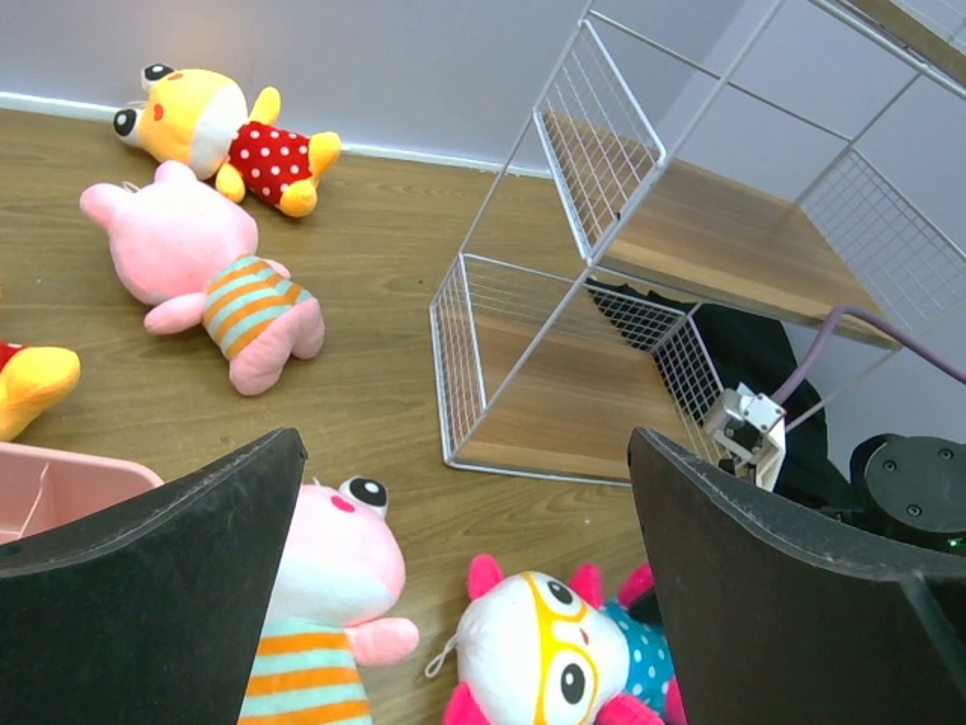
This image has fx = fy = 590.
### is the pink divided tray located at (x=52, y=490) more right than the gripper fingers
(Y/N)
N

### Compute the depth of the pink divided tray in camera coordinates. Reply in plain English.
32.3 centimeters from the camera.

